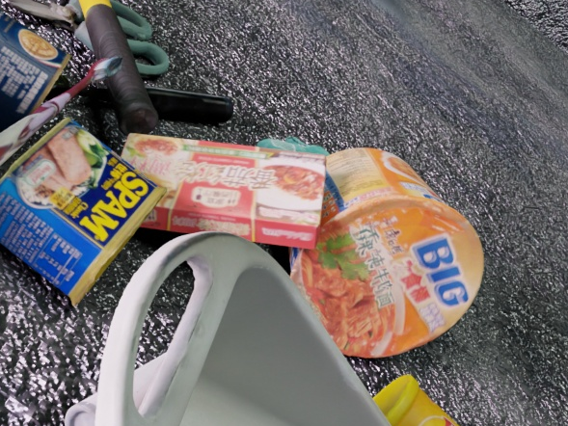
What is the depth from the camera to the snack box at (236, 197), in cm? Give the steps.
Edges: (121, 156), (324, 183)
Actual size across the view: about 15.0 cm
Size in the image = sqrt((324 - 121)^2 + (183 - 156)^2) = 205 px
Focal length: about 880 px
Depth = focal length * actual size / size in the image = 880 * 15.0 / 205 = 64.4 cm
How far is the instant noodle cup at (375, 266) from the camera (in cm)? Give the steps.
Edges: (377, 148), (377, 358)
Actual size across the view: about 17.0 cm
Size in the image = 358 - 148 = 210 px
Depth = focal length * actual size / size in the image = 880 * 17.0 / 210 = 71.2 cm
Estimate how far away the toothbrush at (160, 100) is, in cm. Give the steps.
Edges: (51, 90), (234, 112)
Actual size across the view: about 16.1 cm
Size in the image = sqrt((234 - 51)^2 + (112 - 90)^2) = 184 px
Depth = focal length * actual size / size in the image = 880 * 16.1 / 184 = 77.0 cm
